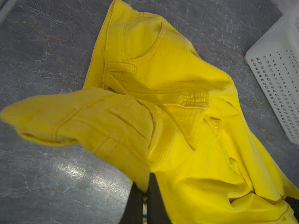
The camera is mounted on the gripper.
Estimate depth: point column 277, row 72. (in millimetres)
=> 279 mm.
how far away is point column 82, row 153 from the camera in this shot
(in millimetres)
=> 209 mm.
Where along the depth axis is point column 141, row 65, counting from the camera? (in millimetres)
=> 217 mm.
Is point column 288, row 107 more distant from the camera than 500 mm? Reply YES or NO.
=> NO.
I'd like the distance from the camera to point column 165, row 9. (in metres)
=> 0.260 m.
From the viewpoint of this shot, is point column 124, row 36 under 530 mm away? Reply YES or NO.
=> YES.
